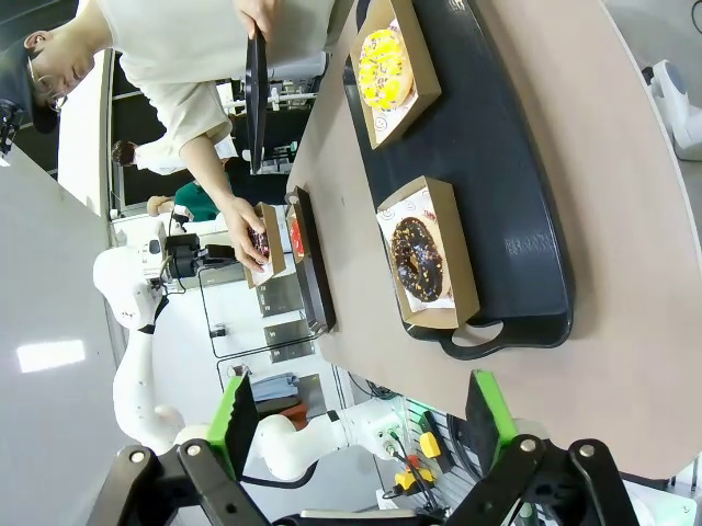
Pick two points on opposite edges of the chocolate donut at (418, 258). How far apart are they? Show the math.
Physical span ~ 9.0 cm
Edges: (404, 219), (431, 301)
Apparent span = sqrt((431 - 404)**2 + (301 - 219)**2) = 86 px
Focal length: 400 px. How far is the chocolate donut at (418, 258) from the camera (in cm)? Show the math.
Distance = focal length * physical span / apparent span = 400 * 9.0 / 86 = 41.9 cm
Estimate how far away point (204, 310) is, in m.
4.150
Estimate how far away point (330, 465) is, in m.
4.275
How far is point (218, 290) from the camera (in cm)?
422.6
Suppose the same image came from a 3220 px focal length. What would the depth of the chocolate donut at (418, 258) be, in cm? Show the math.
Distance = focal length * physical span / apparent span = 3220 * 9.0 / 86 = 337.0 cm
